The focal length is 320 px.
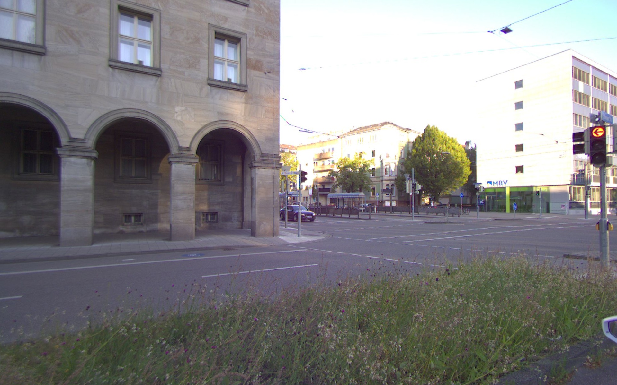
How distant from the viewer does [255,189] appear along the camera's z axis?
14761mm

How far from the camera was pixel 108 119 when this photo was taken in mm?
11983

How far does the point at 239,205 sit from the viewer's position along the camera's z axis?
1787cm

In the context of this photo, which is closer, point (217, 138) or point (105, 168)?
point (105, 168)

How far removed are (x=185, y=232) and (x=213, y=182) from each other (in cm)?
450

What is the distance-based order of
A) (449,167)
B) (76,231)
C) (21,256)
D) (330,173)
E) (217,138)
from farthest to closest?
(330,173) > (449,167) > (217,138) > (76,231) > (21,256)

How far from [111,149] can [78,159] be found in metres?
3.67

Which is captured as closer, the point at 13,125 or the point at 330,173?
the point at 13,125

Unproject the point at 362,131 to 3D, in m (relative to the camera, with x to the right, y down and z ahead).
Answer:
(11.06, -13.04, 67.08)

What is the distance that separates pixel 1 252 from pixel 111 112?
18.1 ft

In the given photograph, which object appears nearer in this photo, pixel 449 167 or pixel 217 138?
pixel 217 138

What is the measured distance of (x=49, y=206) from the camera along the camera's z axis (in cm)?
1365

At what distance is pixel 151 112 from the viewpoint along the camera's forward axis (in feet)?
41.3

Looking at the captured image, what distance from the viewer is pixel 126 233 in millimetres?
14187

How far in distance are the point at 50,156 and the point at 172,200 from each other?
240 inches

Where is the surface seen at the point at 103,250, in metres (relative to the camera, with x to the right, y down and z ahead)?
(-6.78, 1.74, 10.36)

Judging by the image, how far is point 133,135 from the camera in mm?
15318

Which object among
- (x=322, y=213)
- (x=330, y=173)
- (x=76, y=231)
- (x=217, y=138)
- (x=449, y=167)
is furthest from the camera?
(x=330, y=173)

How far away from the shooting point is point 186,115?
13.3 metres

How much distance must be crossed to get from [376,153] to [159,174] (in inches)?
2117

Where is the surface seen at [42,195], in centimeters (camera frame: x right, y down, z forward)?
(-1148, 3, 1356)

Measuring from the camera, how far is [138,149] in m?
15.6

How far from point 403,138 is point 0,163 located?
63842 mm
